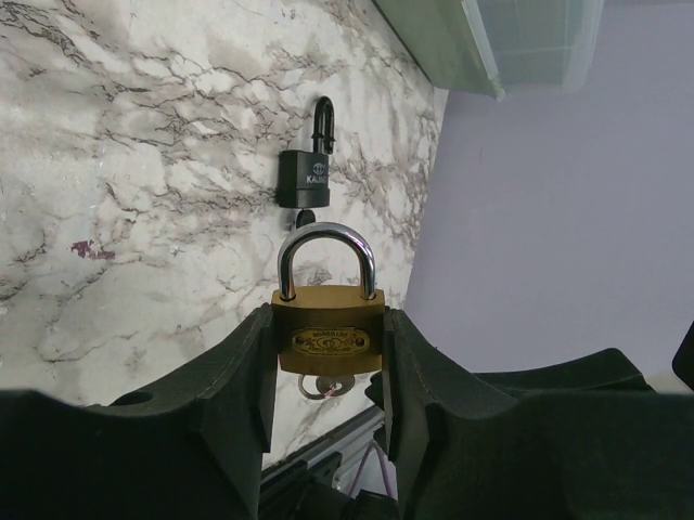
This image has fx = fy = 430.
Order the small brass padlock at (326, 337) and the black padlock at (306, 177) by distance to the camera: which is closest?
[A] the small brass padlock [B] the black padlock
[A]
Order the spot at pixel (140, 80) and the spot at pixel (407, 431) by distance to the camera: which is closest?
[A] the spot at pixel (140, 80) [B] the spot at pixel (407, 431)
[B]
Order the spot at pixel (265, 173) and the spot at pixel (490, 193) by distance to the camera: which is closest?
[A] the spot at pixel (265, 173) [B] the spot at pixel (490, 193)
[A]
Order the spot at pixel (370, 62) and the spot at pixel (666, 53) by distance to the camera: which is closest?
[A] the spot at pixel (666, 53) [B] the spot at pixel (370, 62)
[B]
